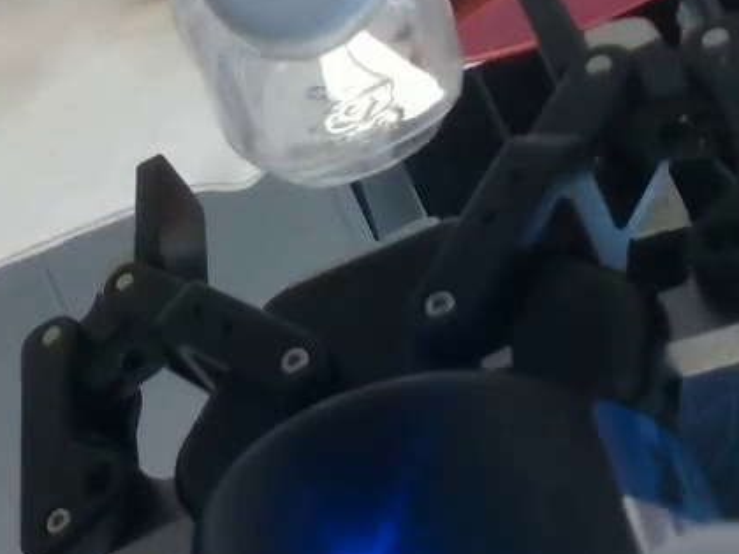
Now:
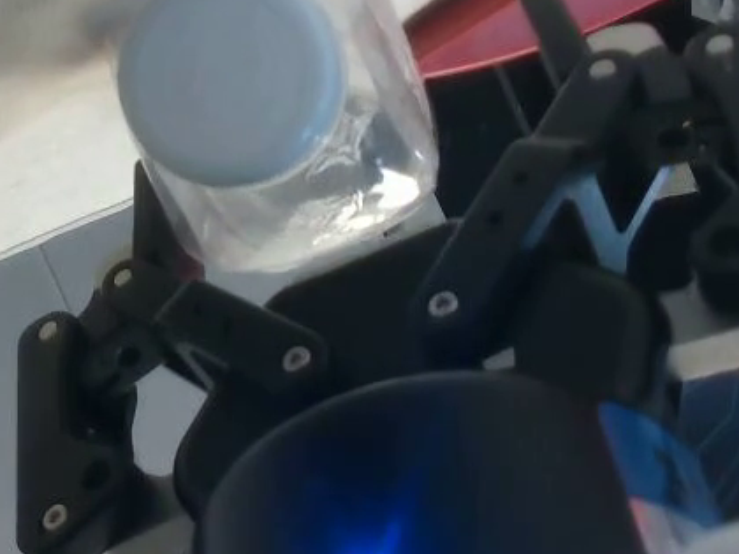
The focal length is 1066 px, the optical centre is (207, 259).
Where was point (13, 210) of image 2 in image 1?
[41, 192]
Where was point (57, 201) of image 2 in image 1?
[81, 188]
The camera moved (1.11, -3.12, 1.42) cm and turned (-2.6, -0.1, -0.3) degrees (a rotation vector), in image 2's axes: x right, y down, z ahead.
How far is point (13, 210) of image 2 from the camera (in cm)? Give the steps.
Match in image 1: (41, 192)
Lens distortion: small
Without the rotation = (41, 192) rotated by (2.6, 0.1, 0.3) degrees = (43, 142)
Disparity in y = 142 − 210 = -68 px
Pixels from centre = 142 − 259 = -117 px
Depth = (focal length × move down − pixels from centre × move ahead) ÷ disparity = (1066 × (-3.12) − (-117) × 1.42) ÷ (-68) = (-3325.92 − (-166.14)) ÷ (-68) = -3159.78 ÷ (-68) = 46.5 cm
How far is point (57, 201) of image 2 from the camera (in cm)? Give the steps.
Match in image 1: (81, 188)
Lens distortion: small
Without the rotation = (81, 188) rotated by (2.6, 0.1, 0.3) degrees = (83, 139)
Disparity in y = 139 − 201 = -62 px
Pixels from centre = 139 − 259 = -120 px
Depth = (focal length × move down − pixels from centre × move ahead) ÷ disparity = (1066 × (-3.12) − (-120) × 1.42) ÷ (-62) = (-3325.92 − (-170.4)) ÷ (-62) = -3155.52 ÷ (-62) = 50.9 cm
